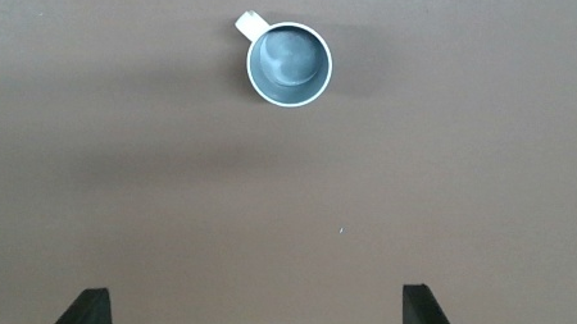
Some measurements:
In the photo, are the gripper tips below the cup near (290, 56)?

Yes.

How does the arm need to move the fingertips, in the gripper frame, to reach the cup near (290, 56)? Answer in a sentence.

The hand-frame displacement from the fingertips to the cup near (290, 56) is 13 millimeters to the right, 77 millimeters up and 411 millimeters forward.

